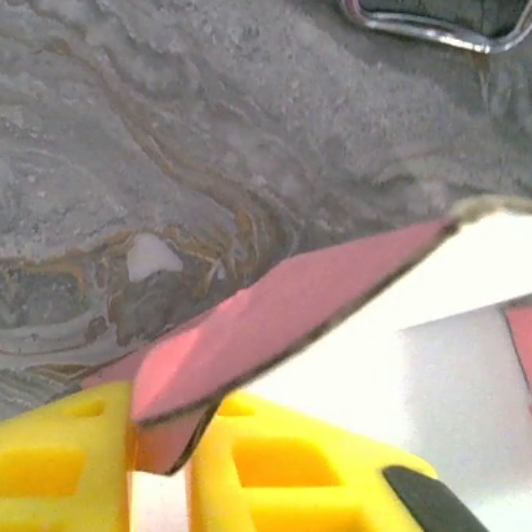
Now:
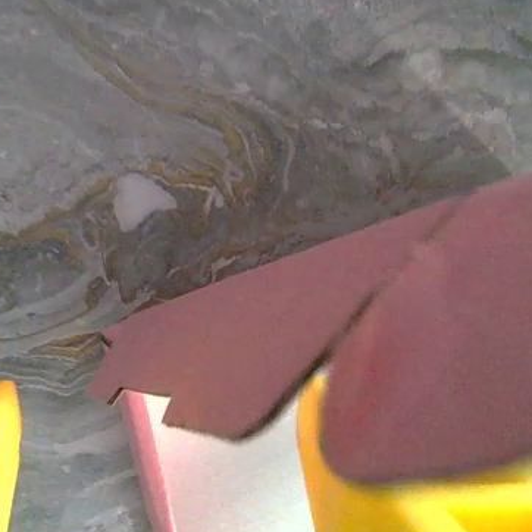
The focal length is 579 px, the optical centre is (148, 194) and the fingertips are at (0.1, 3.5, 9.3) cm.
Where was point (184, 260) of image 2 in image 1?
[179, 319]
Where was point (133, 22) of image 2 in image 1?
[174, 108]
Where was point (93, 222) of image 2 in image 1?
[106, 267]
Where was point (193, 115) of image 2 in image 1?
[211, 194]
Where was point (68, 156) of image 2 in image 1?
[96, 206]
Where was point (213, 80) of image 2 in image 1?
[235, 168]
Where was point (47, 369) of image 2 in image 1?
[37, 388]
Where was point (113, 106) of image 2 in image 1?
[144, 173]
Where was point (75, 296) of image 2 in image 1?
[77, 328]
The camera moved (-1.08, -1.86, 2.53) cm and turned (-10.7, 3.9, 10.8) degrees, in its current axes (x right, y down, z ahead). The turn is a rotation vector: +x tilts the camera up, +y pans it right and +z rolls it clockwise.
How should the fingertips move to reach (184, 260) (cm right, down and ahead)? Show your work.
Same point in image 1: (179, 319)
Lens distortion: small
With the camera's turn undone = (179, 319) rotated by (10.7, -3.9, -10.8) degrees = (152, 205)
Disparity in y = 205 - 260 = -55 px
Pixels from centre = 205 - 194 = 11 px
Depth = (focal length * move down - pixels from centre * move ahead) / disparity = (579 * (-1.86) - 11 * 2.53) / (-55) = (-1076.94 - 27.83) / (-55) = -1104.77 / (-55) = 20.1 cm
Right of the camera = (x - centre x) * depth / focal length = (184 - 148) * 20.1 / 579 = 1.2 cm
Down from the camera = (y - centre y) * depth / focal length = (260 - 194) * 20.1 / 579 = 2.3 cm
Offset = (right, down, depth) - fingertips = (1.2, 2.3, 20.1) - (0.1, 3.5, 9.3) = (1.1, -1.2, 10.8) cm
Between the fingers? no
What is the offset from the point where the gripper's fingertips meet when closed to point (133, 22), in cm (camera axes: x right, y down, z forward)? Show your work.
Same point in image 1: (174, 108)
Lens distortion: small
With the camera's turn undone = (174, 108) rotated by (10.7, -3.9, -10.8) degrees = (107, -6)
Disparity in y = -6 - 22 = -28 px
Pixels from centre = -6 - 194 = -200 px
Depth = (focal length * move down - pixels from centre * move ahead) / disparity = (579 * (-1.86) - (-200) * 2.53) / (-28) = (-1076.94 - (-506)) / (-28) = -570.94 / (-28) = 20.4 cm
Right of the camera = (x - centre x) * depth / focal length = (133 - 148) * 20.4 / 579 = -0.5 cm
Down from the camera = (y - centre y) * depth / focal length = (22 - 194) * 20.4 / 579 = -6.1 cm
Offset = (right, down, depth) - fingertips = (-0.5, -6.1, 20.4) - (0.1, 3.5, 9.3) = (-0.6, -9.6, 11.1) cm
Between the fingers? no
